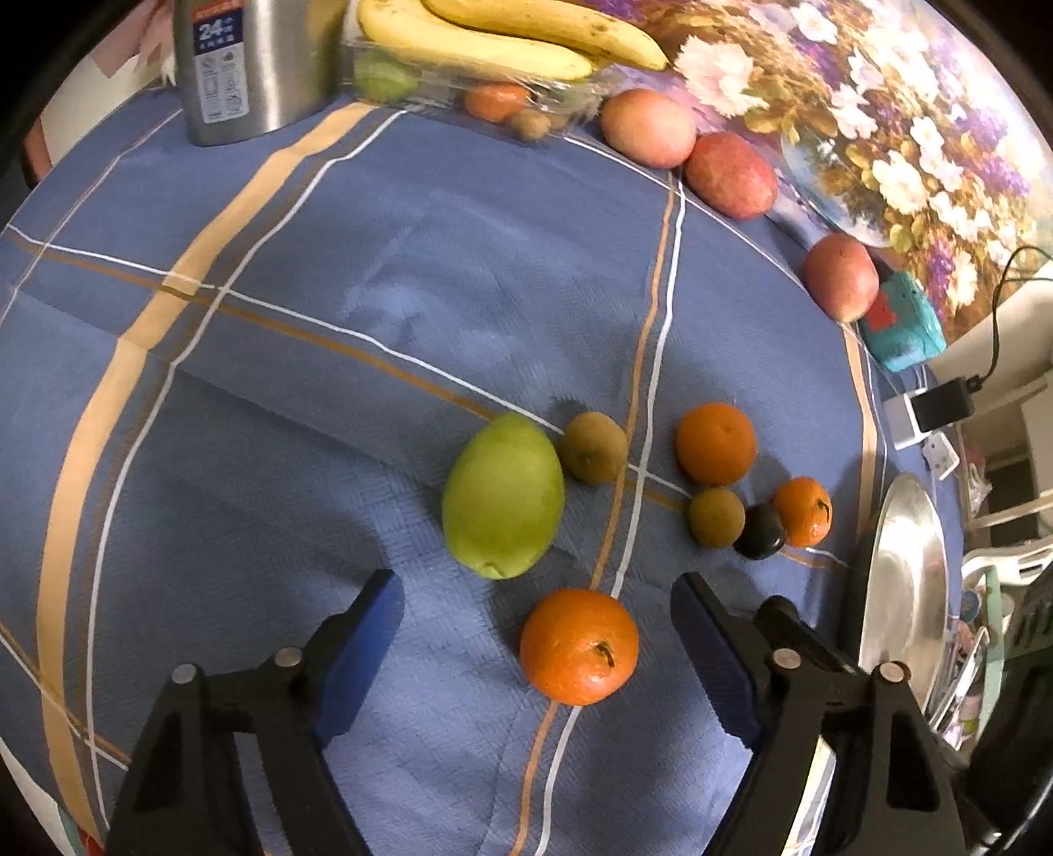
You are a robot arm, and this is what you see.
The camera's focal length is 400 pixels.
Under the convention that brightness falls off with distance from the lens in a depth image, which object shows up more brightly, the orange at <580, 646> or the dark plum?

The orange

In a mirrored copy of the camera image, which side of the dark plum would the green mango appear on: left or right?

Right

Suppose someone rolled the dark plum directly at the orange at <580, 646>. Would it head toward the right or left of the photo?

Left

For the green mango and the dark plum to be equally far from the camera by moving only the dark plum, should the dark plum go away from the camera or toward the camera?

Toward the camera

